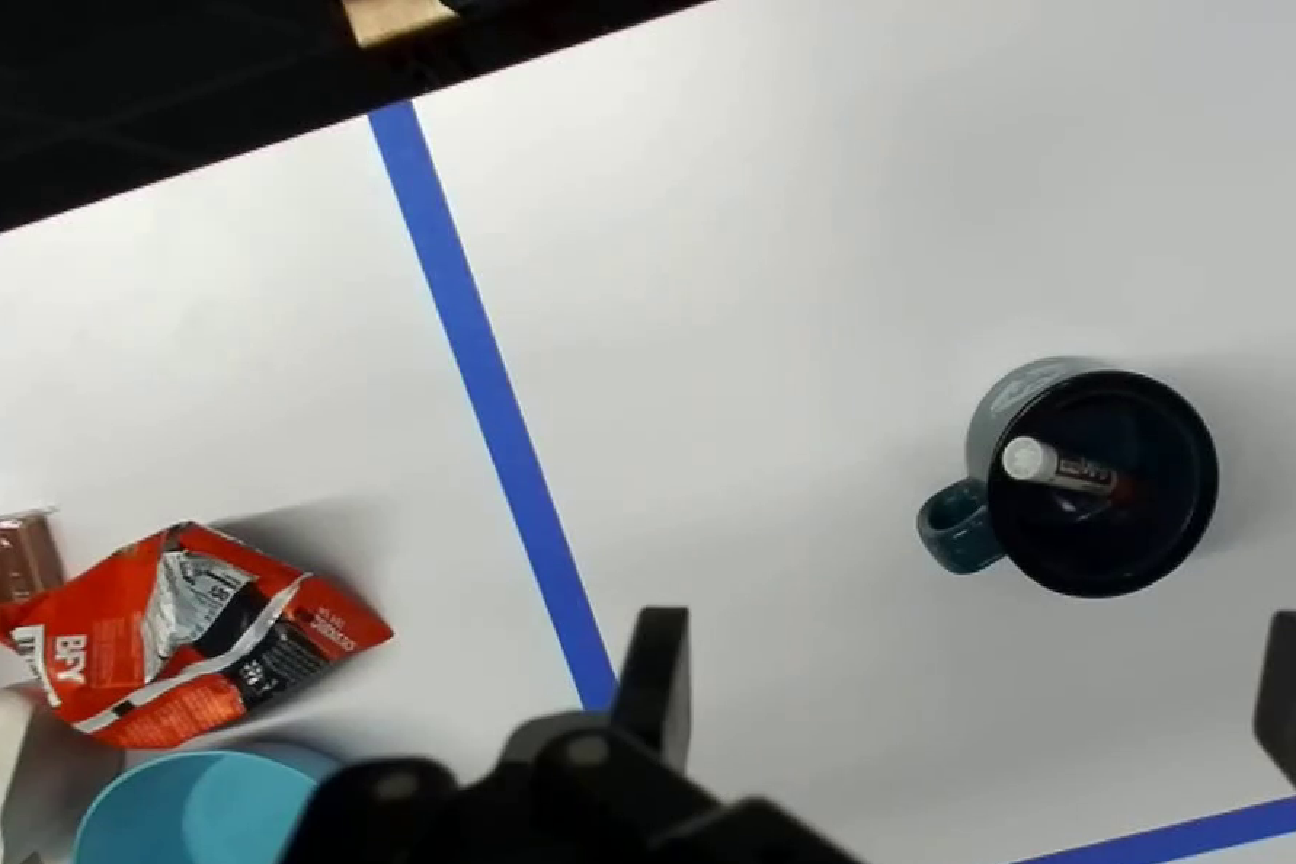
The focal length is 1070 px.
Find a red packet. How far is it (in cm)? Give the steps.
Pixel: (172, 640)
Endpoints: (144, 539), (229, 725)
Span in the image = √((229 − 144)² + (725 − 539)²) = 205 px
True span ≈ 10.5 cm
Depth = focal length × true span ÷ span in the image = 1070 × 10.5 ÷ 205 = 54.8 cm
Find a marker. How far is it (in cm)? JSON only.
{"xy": [1066, 472], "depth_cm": 47.4}
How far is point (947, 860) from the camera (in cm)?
63.8
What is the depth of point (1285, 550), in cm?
57.7
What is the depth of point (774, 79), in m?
0.514
